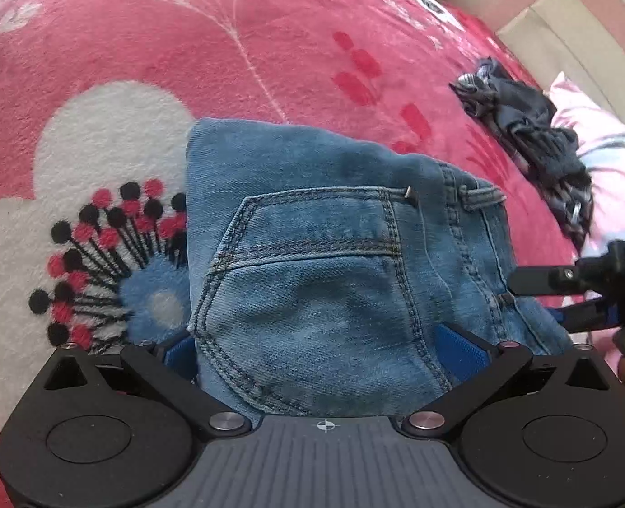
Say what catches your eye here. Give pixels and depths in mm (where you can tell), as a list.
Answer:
- pink flowered blanket (114,60): 160 mm
- pink pillow (620,164)
- folded jeans (326,272): 126 mm
- dark crumpled garment (529,137): 398 mm

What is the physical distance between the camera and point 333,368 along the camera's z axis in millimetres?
112

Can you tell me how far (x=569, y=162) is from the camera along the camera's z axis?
16.18 inches

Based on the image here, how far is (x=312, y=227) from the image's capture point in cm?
13.5

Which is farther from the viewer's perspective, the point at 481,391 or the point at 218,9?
the point at 218,9

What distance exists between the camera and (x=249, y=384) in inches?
4.15

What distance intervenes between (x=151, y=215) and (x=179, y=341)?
7.0cm

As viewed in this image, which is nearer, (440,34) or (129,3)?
(129,3)

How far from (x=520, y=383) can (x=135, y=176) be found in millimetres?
178

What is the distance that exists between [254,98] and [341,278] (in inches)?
5.90

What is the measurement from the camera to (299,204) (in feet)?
0.453

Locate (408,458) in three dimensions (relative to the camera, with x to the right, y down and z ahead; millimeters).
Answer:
(17, 37, 52)

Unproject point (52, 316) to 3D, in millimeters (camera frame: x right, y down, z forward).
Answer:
(-108, 27, 107)

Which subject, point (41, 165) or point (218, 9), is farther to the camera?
point (218, 9)

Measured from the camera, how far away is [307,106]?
235 mm

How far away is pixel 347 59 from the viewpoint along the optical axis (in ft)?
0.984

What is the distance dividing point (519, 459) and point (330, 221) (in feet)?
0.366

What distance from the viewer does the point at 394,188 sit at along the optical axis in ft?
0.551
